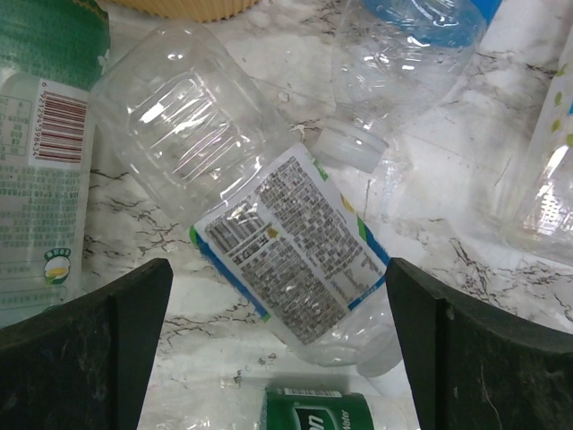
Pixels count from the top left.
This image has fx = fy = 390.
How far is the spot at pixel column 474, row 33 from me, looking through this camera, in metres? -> Roughly 0.17 metres from the viewpoint.
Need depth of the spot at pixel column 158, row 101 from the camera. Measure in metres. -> Looks like 0.15 metres.
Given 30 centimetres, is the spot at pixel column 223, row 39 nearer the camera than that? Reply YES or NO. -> YES
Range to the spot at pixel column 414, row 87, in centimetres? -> 21 centimetres from the camera.
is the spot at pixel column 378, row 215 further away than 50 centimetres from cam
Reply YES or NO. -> NO
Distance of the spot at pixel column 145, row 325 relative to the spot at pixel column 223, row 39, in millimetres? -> It comes to 150 millimetres.
